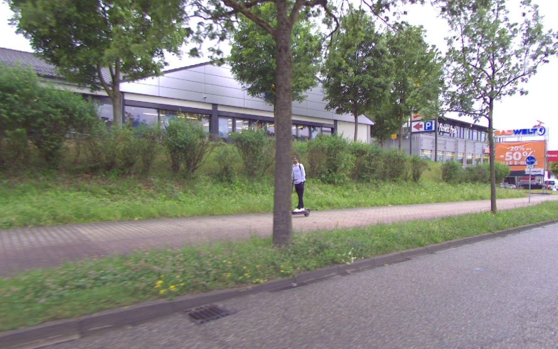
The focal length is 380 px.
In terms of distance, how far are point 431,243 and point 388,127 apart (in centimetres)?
3530

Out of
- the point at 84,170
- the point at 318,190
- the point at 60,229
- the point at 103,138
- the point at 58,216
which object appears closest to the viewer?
the point at 60,229

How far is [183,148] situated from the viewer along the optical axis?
14542mm

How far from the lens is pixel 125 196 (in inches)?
430

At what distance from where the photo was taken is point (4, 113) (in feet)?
36.5

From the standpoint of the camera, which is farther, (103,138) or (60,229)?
(103,138)

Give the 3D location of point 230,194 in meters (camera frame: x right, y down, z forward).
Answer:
(-2.02, 0.79, 15.74)

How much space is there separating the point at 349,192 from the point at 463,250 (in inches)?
450

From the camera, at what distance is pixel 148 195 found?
13.7 meters

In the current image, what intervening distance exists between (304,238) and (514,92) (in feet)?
33.1

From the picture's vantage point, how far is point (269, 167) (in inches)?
759

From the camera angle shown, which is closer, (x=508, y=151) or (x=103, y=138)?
(x=103, y=138)

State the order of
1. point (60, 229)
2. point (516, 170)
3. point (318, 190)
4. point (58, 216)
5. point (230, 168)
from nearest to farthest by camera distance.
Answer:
point (60, 229), point (58, 216), point (230, 168), point (318, 190), point (516, 170)

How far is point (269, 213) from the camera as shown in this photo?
513 inches

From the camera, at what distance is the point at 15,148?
1196 cm

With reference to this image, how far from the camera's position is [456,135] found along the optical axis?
201ft

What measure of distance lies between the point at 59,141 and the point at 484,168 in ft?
103

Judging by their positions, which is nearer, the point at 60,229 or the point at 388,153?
the point at 60,229

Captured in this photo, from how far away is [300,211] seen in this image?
41.5 ft

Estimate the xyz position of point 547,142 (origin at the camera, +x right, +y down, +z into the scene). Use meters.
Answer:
(29.50, -3.34, 40.62)

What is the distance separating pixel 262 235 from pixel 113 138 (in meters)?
8.75

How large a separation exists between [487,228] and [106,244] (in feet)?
33.6

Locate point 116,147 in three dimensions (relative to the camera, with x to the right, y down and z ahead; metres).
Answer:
(-5.87, -0.92, 13.77)
